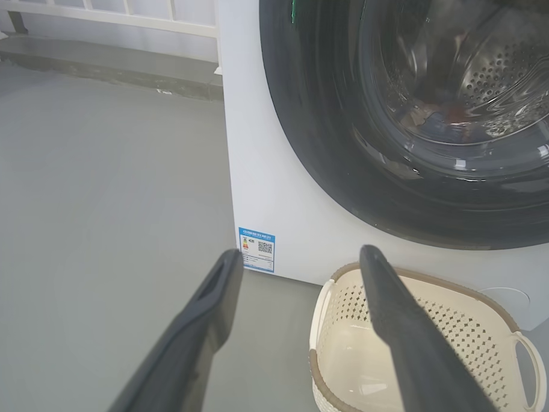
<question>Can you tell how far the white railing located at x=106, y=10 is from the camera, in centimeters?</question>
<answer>The camera is 104.6 centimeters from the white railing located at x=106, y=10.</answer>
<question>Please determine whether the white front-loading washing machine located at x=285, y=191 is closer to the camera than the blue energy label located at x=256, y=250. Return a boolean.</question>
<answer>true</answer>
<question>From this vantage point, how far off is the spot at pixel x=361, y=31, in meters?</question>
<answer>Depth: 0.276 meters.</answer>
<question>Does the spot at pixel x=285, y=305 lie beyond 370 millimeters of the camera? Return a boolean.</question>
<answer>true</answer>
